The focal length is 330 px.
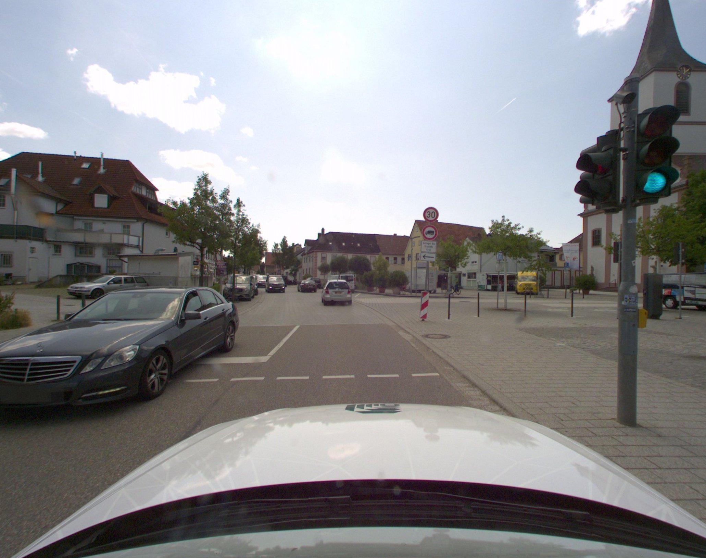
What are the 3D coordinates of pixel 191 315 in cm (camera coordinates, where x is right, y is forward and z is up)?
(-263, 558, -60)

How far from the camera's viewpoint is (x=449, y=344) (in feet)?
24.8

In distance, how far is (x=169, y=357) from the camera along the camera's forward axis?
191 inches

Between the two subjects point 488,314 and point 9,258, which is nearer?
point 488,314

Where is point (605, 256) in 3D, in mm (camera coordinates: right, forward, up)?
(35009, 44328, 3033)

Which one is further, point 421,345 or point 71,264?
point 71,264

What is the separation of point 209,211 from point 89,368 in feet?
37.8

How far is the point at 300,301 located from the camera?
2403 cm

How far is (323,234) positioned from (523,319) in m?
66.9

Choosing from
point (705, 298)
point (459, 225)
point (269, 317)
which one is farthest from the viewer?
point (459, 225)

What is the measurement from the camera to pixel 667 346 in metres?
7.13

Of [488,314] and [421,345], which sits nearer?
[421,345]

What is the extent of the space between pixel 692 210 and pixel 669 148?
3998 cm

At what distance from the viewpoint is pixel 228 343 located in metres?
7.64

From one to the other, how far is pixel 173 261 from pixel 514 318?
858 inches

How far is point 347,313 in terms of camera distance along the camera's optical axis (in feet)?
51.4

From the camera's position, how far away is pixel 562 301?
75.6 feet

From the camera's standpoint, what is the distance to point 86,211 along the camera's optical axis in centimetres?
3467

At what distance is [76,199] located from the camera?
35.7m

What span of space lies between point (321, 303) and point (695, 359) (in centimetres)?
1818

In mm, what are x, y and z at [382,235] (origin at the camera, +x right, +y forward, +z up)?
(7054, 77828, 10033)

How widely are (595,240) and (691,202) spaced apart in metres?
17.1

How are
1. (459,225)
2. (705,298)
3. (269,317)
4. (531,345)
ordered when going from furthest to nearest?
(459,225) → (705,298) → (269,317) → (531,345)
